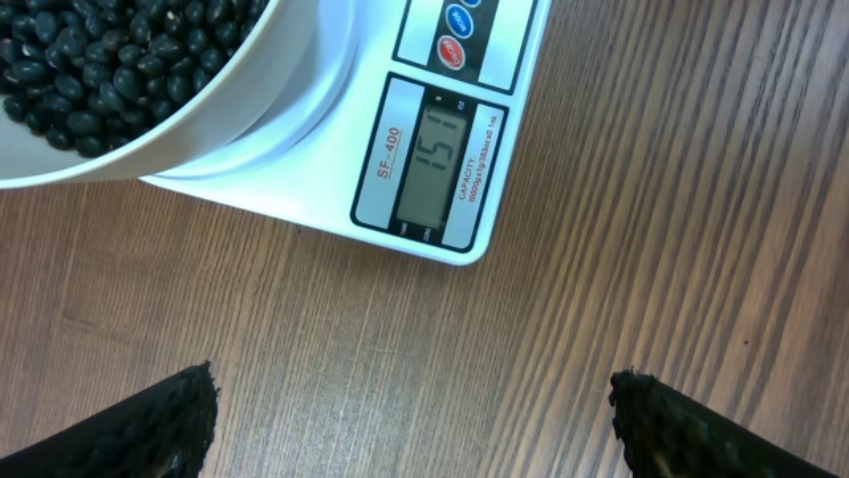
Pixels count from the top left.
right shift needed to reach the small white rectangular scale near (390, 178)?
Nope
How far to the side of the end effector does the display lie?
0.006m right
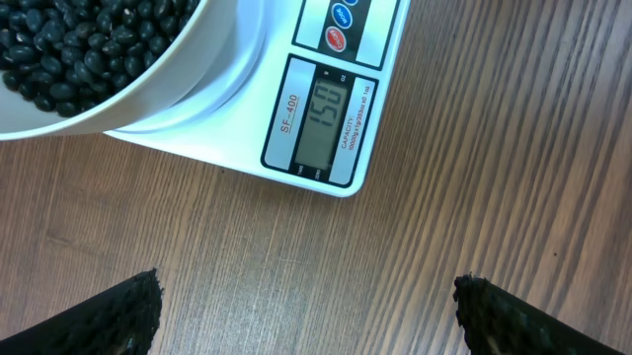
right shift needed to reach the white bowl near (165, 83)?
Nope
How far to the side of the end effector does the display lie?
0.007m right
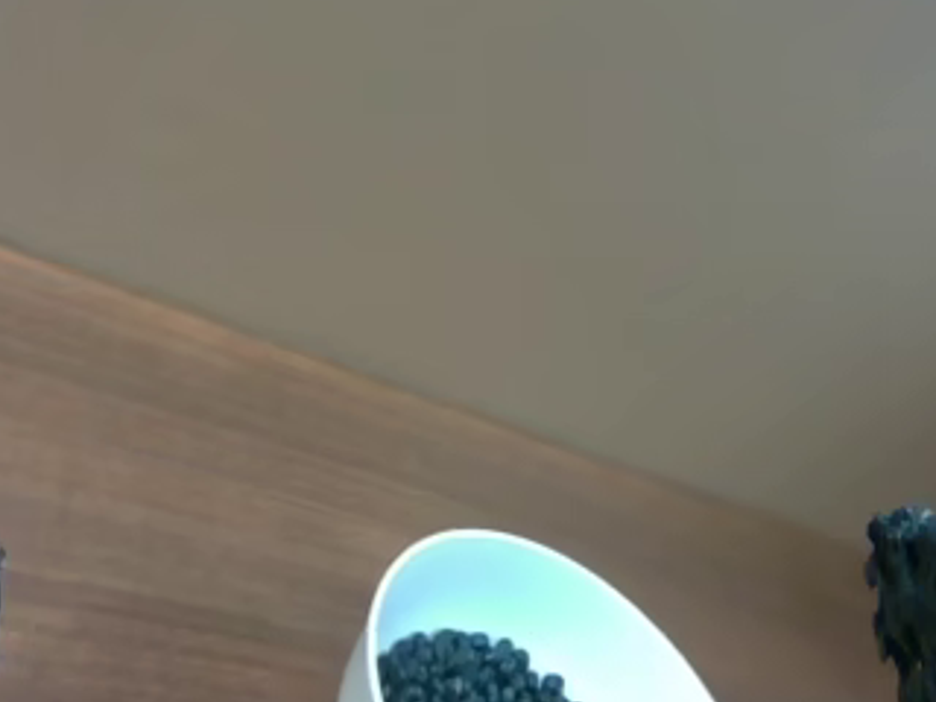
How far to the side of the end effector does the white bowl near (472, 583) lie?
0.006m right
